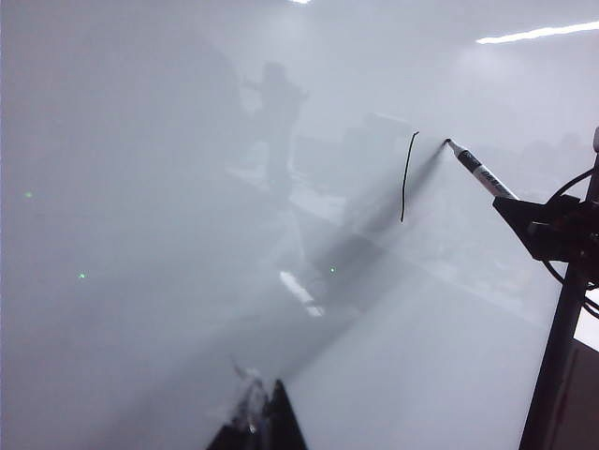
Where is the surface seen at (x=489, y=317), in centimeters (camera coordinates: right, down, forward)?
(24.7, 12.4, 58.0)

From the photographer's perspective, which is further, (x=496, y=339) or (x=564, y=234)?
(x=496, y=339)

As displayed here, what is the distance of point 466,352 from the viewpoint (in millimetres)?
577

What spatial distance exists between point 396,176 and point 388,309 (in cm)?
16.1

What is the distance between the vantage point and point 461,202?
0.500 meters

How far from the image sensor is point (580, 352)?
145.5 centimetres

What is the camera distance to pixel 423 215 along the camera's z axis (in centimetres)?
47.3

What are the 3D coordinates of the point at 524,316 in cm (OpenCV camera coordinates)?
(31.4, 13.0, 61.7)

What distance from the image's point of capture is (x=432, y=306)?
52.3 centimetres

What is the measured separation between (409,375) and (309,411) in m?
0.143

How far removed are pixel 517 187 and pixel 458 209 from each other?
0.098 m

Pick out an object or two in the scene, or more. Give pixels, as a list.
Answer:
- marker pen [479,171]

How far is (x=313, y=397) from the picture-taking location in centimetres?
46.8

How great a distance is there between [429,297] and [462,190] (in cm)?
13.4

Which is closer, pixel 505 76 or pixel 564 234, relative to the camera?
pixel 564 234

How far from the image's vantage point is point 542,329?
0.641 metres

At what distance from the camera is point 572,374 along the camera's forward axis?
1.472 meters

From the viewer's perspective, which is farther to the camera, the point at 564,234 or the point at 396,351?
the point at 396,351
